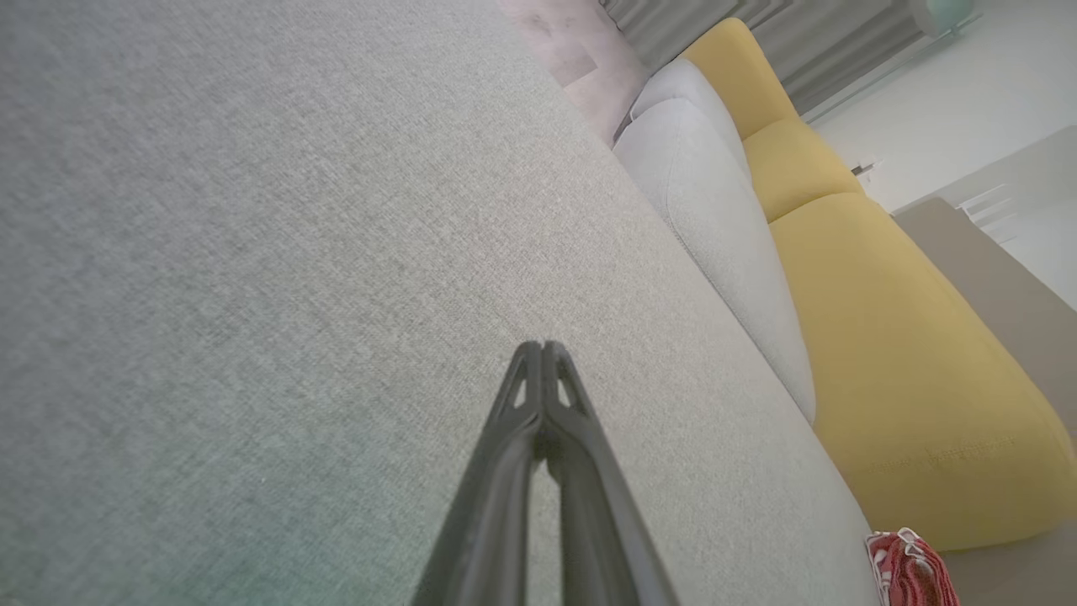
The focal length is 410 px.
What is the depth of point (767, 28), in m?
2.88
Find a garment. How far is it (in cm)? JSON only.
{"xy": [909, 572], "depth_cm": 42.9}
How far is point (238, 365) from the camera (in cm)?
11.4
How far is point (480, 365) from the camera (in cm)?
16.7
